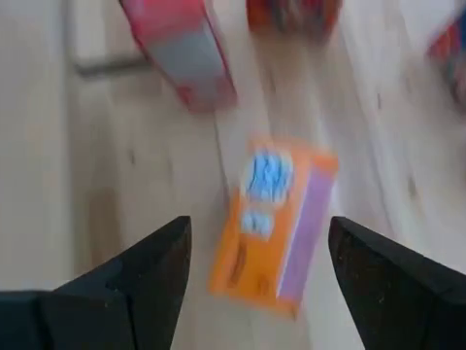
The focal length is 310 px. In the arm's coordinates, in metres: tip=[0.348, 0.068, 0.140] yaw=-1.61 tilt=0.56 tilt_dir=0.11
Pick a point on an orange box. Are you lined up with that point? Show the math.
Orange box: at (273, 226)
Going straight down, the gripper lands at: (263, 230)
Error right in the picture ≈ 0.004 m
Error up in the picture ≈ 0.002 m
Picture right, in the arm's axes = (cos(yaw), sin(yaw)) = (cos(-1.61), sin(-1.61)) = (-0.039, -0.999)
Picture up, in the arm's axes = (-sin(yaw), cos(yaw)) = (0.999, -0.039)
Move = error right * picture right + error up * picture up = 0.004 * (-0.039, -0.999) + 0.002 * (0.999, -0.039) = (0.002, -0.004) m
Goal = tip + move = (0.348, 0.068) + (0.002, -0.004) = (0.350, 0.064) m
Length of the move = sqrt(0.002^2 + (-0.004)^2) = 0.004 m
Lined up (within 0.02 m)? 0.004 < 0.02, so yes
